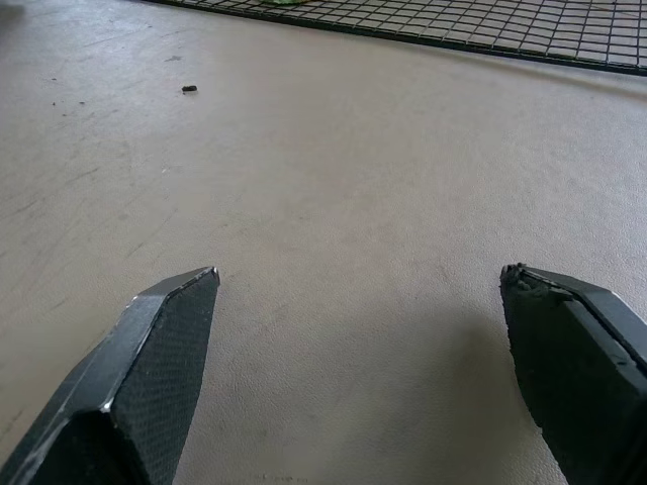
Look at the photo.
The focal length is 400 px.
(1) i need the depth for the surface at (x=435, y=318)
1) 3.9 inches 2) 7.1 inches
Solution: 1
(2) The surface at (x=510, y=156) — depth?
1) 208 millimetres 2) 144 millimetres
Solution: 2
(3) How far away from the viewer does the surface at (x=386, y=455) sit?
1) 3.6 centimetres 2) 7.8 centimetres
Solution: 2
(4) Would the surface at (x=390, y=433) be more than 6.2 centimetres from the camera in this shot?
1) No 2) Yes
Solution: 2
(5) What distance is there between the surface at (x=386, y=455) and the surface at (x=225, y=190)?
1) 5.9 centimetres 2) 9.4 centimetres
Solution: 2
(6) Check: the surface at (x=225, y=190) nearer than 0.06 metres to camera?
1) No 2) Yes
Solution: 1
